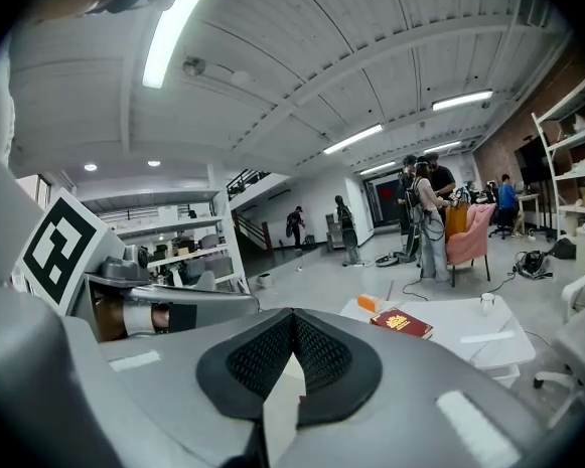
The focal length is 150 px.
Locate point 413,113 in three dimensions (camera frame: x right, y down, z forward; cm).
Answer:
(245.0, -245.6, 209.3)

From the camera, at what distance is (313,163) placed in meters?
4.237

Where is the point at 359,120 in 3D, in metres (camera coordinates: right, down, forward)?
(1.316, -2.229, 2.418)

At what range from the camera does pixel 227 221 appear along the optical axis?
92.94 inches

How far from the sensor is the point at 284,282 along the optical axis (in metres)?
3.079

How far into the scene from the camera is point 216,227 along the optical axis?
7.828 feet

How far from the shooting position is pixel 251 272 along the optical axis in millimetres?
3357

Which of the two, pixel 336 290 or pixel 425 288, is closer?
pixel 425 288

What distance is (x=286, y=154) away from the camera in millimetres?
3464

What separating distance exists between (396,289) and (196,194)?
3008 mm

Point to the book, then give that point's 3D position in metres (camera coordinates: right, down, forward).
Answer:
(402, 322), at (0.533, 0.433, 0.583)

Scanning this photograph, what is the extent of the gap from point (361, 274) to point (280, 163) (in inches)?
129.45

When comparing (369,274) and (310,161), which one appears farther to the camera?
(310,161)

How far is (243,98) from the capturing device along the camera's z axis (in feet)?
5.083

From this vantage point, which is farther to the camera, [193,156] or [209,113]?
[193,156]

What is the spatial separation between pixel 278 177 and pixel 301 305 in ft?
12.988

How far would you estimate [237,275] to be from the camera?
206.1 cm

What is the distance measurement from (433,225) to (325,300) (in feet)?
5.381
